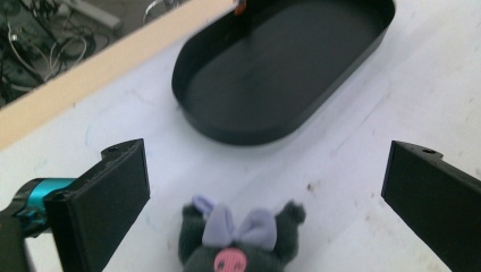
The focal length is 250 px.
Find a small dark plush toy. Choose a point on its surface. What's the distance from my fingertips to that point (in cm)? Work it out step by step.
Where the fingertips would meet: at (262, 149), depth ≈ 11.2 cm
Small dark plush toy: at (254, 247), depth ≈ 14.7 cm
Ahead = object depth - fingertip depth = 14.7 - 11.2 = 3.5 cm
Right of the fingertips ≈ -0.1 cm
Down from the fingertips ≈ 6.1 cm
Distance = √(ahead² + right² + down²) = √(3.5² + (-0.1)² + 6.1²) = 7.0 cm
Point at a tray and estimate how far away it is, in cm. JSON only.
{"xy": [264, 65], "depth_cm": 28.9}
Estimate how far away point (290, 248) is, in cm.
15.9
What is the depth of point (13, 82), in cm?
107.8
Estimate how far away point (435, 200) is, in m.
0.073
